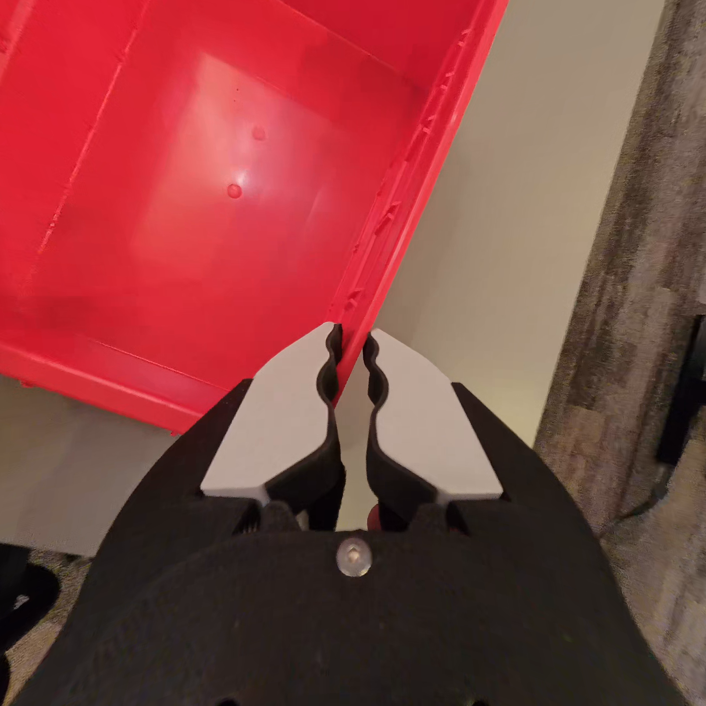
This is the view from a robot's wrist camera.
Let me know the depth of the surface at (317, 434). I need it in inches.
Maybe 3.0 in.

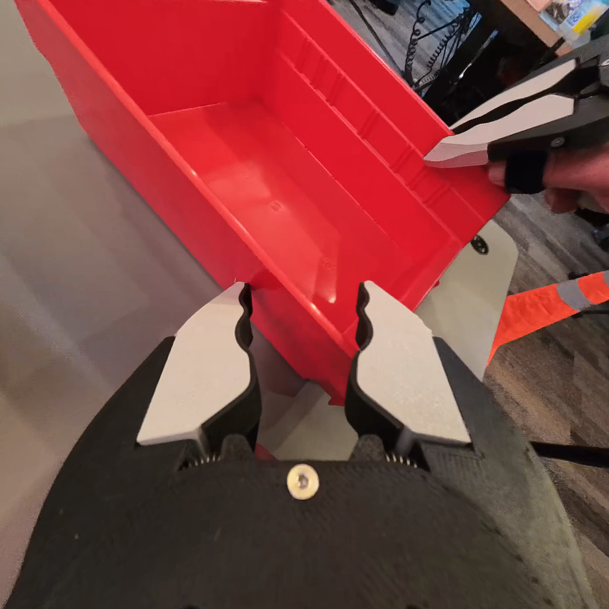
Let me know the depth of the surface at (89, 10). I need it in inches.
Maybe 6.0 in.

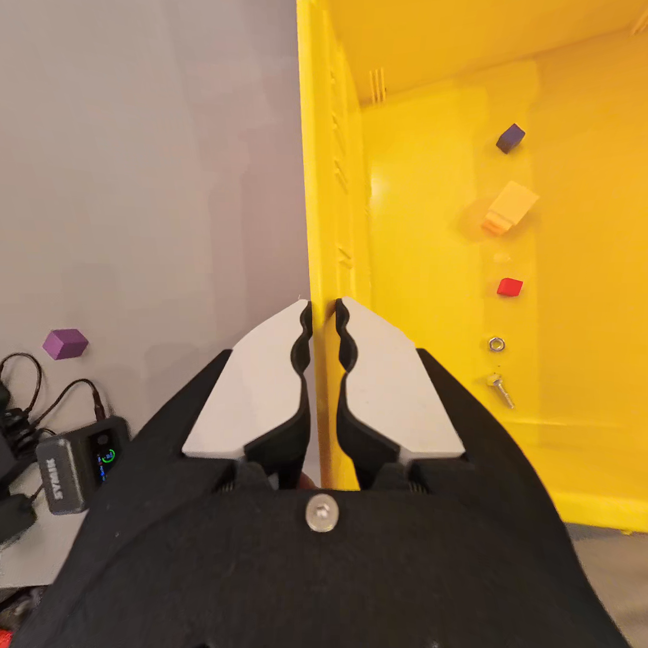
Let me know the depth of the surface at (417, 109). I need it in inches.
Maybe 8.1 in.

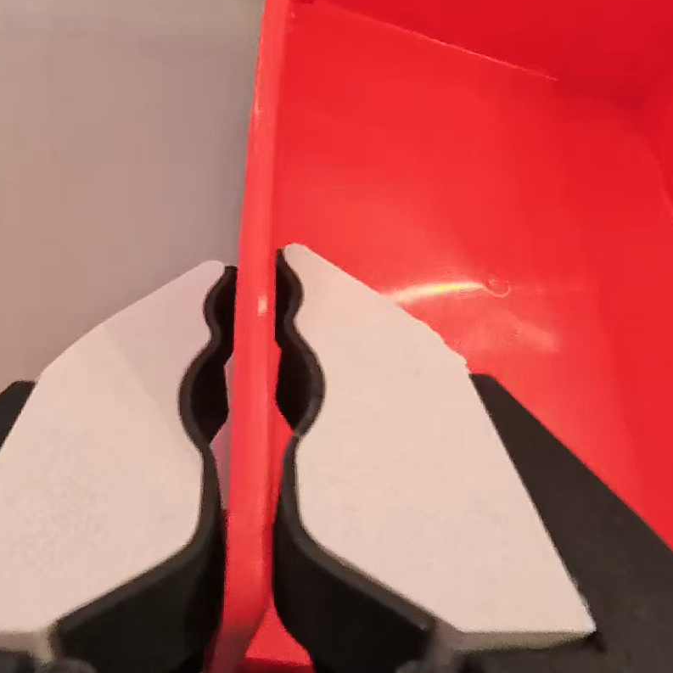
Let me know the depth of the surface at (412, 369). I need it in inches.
Maybe 3.8 in.

